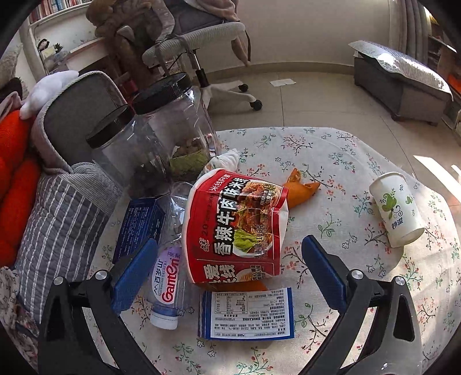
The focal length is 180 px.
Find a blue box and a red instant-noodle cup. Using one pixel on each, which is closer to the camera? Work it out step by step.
Blue box: at (138, 225), depth ≈ 21.7 cm
Red instant-noodle cup: at (233, 225), depth ≈ 14.6 cm
Depths: 14.6 < 21.7
Answer: red instant-noodle cup
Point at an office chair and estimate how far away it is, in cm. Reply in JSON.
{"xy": [201, 43], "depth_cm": 52.9}
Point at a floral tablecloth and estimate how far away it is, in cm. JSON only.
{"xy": [331, 161], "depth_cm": 24.9}
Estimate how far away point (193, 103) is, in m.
0.22
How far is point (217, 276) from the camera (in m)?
0.15
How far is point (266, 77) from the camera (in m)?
1.20
